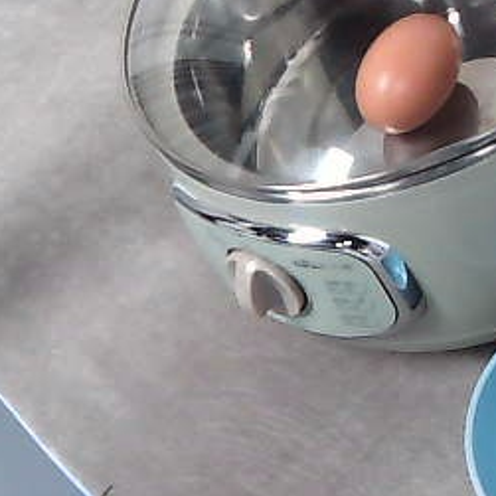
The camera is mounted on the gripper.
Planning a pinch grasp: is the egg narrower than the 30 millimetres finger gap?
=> No
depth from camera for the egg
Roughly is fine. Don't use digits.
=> Three hundred ninety-six millimetres
